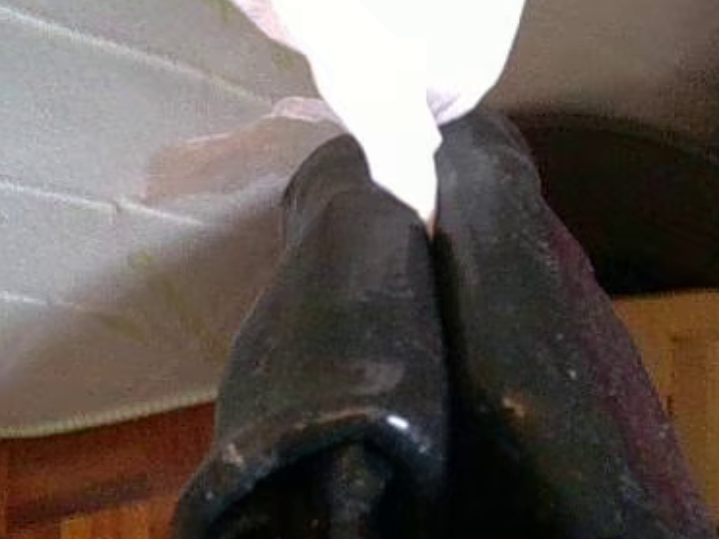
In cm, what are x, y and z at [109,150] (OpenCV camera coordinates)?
(-11.8, -5.7, 37.4)

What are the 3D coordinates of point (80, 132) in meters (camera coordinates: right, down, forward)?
(-0.127, -0.063, 0.360)

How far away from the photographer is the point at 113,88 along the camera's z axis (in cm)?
34.0

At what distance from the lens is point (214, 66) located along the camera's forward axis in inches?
13.41

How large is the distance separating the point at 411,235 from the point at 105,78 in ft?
0.995

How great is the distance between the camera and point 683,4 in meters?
0.359

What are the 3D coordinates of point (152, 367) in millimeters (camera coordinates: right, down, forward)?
(-161, 76, 619)

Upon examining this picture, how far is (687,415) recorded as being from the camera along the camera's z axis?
42.7cm

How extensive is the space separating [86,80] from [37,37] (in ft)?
0.095

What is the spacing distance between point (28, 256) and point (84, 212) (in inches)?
2.12

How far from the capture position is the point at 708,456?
0.413 meters

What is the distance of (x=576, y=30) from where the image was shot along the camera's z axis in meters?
0.363

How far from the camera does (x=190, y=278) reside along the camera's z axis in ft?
1.617

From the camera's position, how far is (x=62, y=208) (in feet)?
1.338

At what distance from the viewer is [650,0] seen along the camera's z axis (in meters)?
0.354
